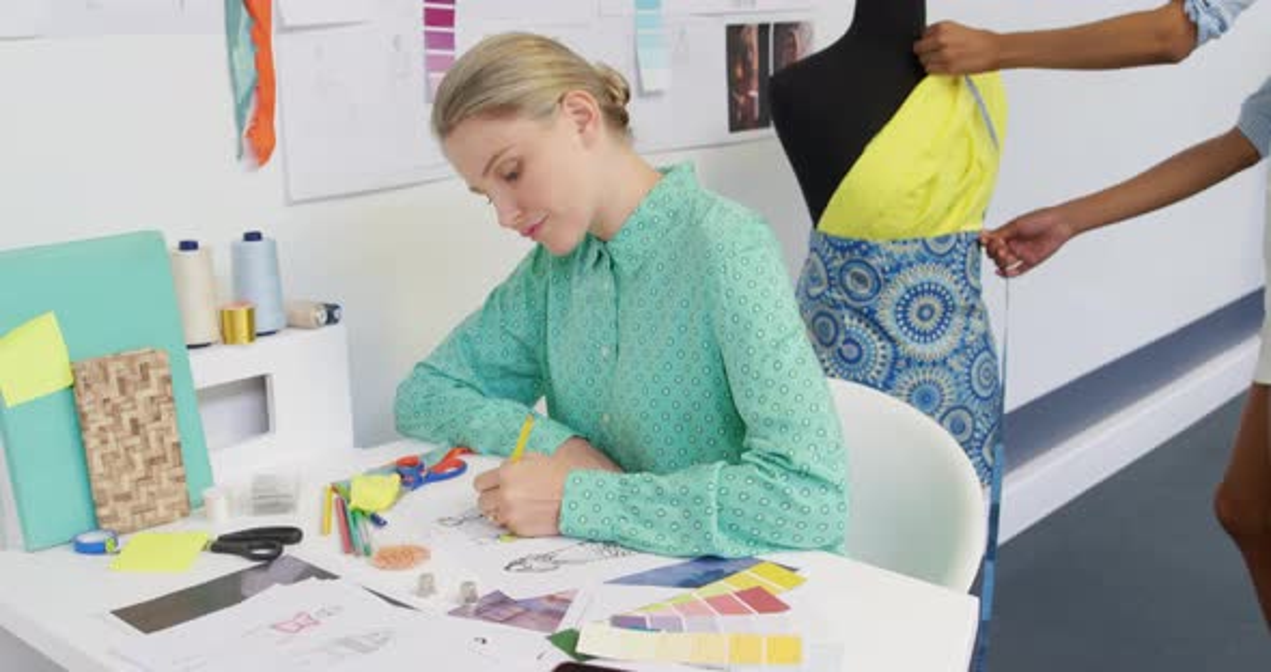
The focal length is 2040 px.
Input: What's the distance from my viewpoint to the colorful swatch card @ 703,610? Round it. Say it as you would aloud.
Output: two hundred forty-two centimetres
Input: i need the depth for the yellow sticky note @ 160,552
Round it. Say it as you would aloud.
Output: two hundred sixty-five centimetres
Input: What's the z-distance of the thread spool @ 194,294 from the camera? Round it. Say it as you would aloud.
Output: two hundred ninety-three centimetres
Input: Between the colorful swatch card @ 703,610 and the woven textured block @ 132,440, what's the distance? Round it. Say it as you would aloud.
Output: eighty-six centimetres
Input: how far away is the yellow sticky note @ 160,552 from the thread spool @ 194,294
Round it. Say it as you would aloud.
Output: forty-four centimetres
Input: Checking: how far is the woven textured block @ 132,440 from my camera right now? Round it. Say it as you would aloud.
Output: two hundred seventy-seven centimetres
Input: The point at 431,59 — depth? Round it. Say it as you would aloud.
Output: three hundred forty centimetres
